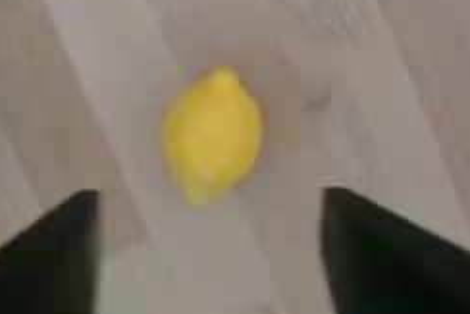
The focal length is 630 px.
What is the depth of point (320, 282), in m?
0.301
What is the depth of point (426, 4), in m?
0.275
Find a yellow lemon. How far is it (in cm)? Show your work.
Pixel: (212, 124)
Edges: (170, 164), (256, 107)
Apparent span = √((256 - 170)² + (164 - 107)²) = 103 px
Real span ≈ 4.5 cm
Depth = focal length · real span / apparent span = 630 · 4.5 / 103 = 27.5 cm
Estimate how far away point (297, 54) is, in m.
0.288
